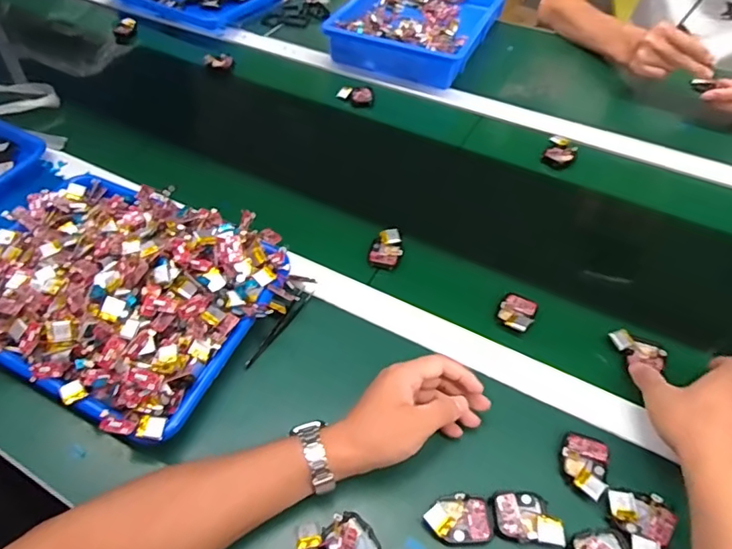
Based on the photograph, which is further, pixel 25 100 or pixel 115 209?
pixel 25 100

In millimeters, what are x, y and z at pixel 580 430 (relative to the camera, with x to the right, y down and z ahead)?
(192, 141, 476)

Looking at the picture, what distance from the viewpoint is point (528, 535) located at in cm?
41.3

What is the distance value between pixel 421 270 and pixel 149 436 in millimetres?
343

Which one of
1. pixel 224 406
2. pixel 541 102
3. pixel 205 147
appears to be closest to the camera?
pixel 224 406

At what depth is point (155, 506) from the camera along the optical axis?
363 millimetres

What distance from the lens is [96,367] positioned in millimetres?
439

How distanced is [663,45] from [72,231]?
84.4 cm

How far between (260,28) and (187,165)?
0.306 meters

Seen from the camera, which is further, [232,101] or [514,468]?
[232,101]

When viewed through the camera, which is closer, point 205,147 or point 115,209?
point 115,209

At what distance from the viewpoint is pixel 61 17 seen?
1.060m

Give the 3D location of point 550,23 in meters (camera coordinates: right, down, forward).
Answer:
(0.345, -0.473, 0.983)

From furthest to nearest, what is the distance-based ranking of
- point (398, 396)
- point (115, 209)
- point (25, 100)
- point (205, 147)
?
point (205, 147) > point (25, 100) > point (115, 209) > point (398, 396)

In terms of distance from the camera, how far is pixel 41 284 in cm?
47.1

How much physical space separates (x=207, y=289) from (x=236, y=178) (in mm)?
687

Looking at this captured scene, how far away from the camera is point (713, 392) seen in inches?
17.23

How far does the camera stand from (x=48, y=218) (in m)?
0.574

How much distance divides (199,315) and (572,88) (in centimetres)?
74.6

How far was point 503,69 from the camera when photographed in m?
0.890

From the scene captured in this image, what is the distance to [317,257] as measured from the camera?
1248 mm

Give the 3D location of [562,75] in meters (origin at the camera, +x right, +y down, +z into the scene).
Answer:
(0.336, -0.345, 0.905)

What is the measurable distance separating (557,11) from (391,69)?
36.9cm
